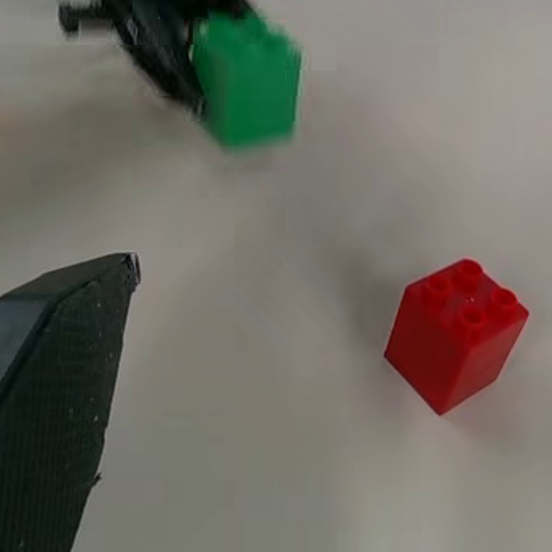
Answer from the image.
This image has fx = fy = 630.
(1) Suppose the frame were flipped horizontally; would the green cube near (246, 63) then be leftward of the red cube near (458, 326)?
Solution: no
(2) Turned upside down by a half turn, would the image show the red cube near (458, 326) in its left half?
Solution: yes
